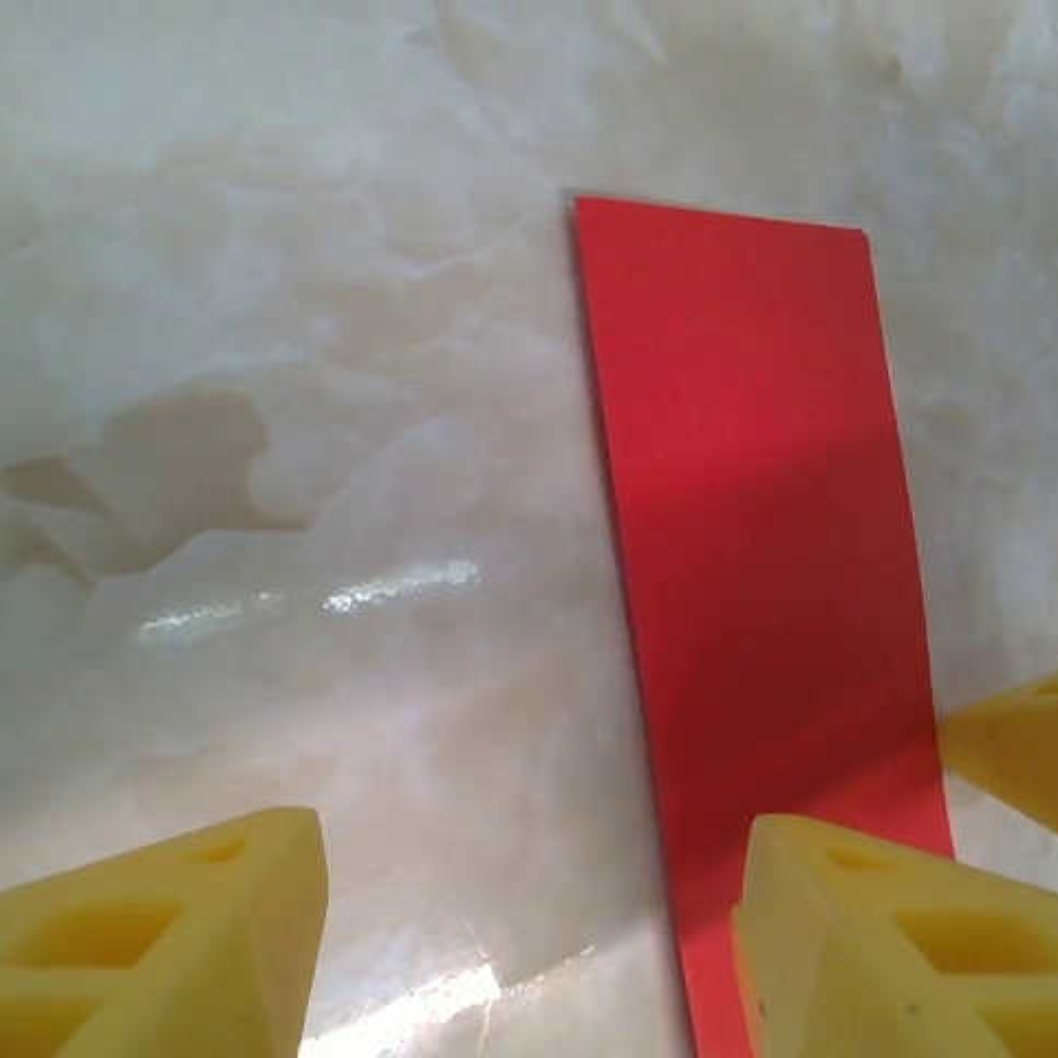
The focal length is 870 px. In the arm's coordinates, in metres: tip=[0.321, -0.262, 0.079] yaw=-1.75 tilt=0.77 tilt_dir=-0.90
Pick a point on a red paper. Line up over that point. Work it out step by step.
Red paper: pixel (768, 545)
Where the gripper would land: (333, 768)
Error right in the image ≈ 0.100 m
Error up in the image ≈ 0.043 m
Image right, in the arm's axes = (cos(yaw), sin(yaw)) = (cos(-1.75), sin(-1.75)) = (-0.178, -0.984)
Image up, in the arm's axes = (-sin(yaw), cos(yaw)) = (0.984, -0.178)
Move = error right × image right + error up × image up = 0.100 × (-0.178, -0.984) + 0.043 × (0.984, -0.178) = (0.025, -0.106) m
Target = tip + move = (0.321, -0.262) + (0.025, -0.106) = (0.346, -0.368) m
Distance to move = √(0.025² + (-0.106)²) = 0.109 m
Lined up already (within 0.02 m)? 0.109 ≥ 0.02, so no
